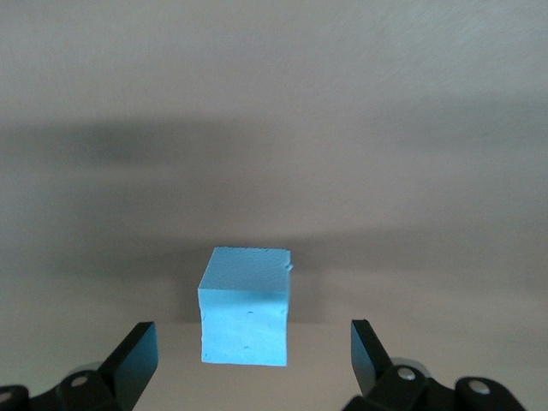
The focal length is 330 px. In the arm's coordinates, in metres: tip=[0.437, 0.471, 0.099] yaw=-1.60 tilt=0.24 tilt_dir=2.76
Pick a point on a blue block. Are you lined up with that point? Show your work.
Blue block: pixel (244, 286)
Where the gripper would land: (271, 240)
Error right in the picture ~ -0.013 m
Error up in the picture ~ -0.007 m
Picture right, in the arm's axes = (cos(yaw), sin(yaw)) = (cos(-1.60), sin(-1.60)) = (-0.029, -1.000)
Picture up, in the arm's axes = (-sin(yaw), cos(yaw)) = (1.000, -0.029)
Move = error right * picture right + error up * picture up = -0.013 * (-0.029, -1.000) + (-0.007) * (1.000, -0.029) = (-0.007, 0.013) m
Goal = tip + move = (0.437, 0.471) + (-0.007, 0.013) = (0.430, 0.484) m
Length of the move = sqrt((-0.007)**2 + 0.013**2) = 0.015 m
Lined up (within 0.02 m)? 0.015 < 0.02, so yes
